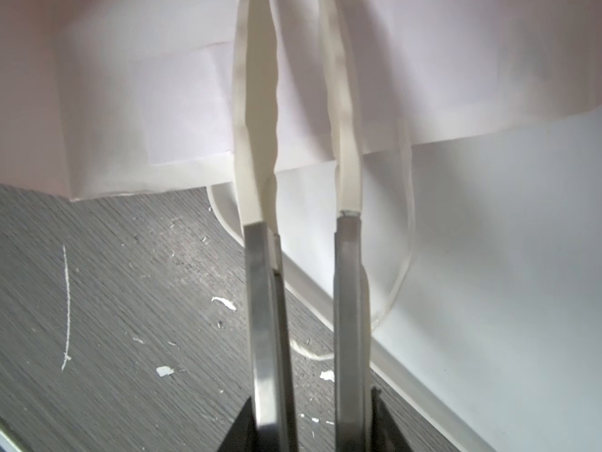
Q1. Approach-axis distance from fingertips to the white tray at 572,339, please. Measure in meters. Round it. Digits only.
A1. 0.06

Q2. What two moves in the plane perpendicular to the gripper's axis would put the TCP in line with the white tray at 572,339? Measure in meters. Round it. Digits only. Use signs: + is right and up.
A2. [0.14, -0.03]

